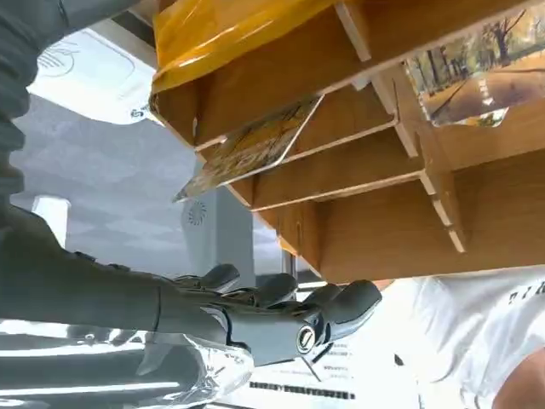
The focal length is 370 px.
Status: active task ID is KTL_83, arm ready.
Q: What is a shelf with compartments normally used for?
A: It is normally used for storing and sorting items.
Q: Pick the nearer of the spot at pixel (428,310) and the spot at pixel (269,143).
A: The spot at pixel (269,143).
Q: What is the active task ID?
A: The active task ID is KTL_83.
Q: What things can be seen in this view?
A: Robot hand, wooden shelf unit, picture cards, person's clothing
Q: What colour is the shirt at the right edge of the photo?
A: The shirt is white.
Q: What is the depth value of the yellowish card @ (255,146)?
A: Roughly 13.4 cm.
